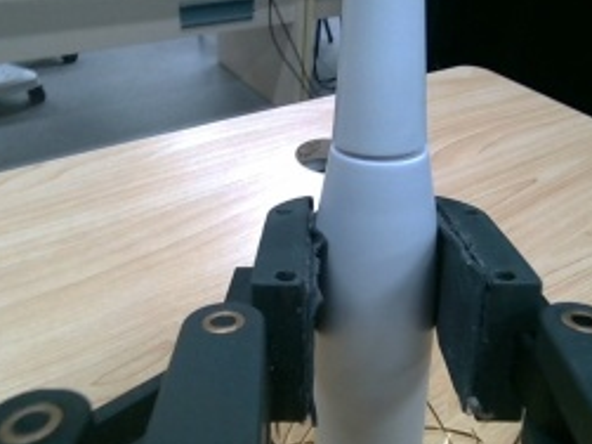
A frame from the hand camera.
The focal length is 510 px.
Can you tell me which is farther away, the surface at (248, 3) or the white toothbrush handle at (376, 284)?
surface at (248, 3)
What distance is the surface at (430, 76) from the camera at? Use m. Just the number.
0.50
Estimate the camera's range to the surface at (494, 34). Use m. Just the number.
1.19
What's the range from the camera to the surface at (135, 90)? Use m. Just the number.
1.71
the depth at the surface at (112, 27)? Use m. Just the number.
1.20
